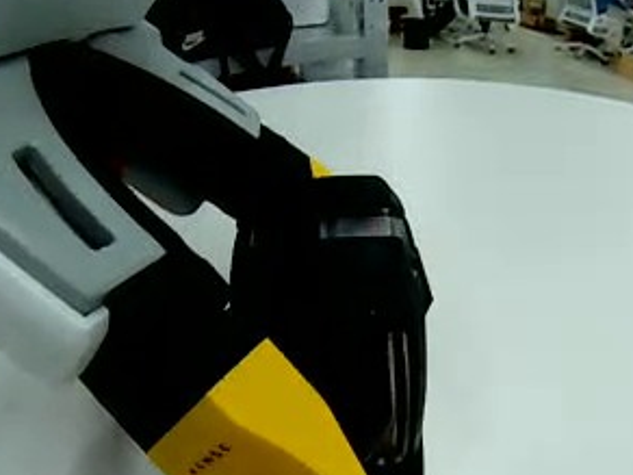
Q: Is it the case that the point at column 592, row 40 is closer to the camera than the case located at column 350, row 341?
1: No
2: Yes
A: 1
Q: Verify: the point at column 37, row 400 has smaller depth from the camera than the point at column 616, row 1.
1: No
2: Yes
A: 2
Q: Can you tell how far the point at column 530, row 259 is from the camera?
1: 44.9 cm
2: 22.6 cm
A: 2
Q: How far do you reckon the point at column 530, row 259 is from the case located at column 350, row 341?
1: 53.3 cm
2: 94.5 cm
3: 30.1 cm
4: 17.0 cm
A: 4
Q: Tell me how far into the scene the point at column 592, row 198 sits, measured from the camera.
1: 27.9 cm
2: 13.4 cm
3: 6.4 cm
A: 1
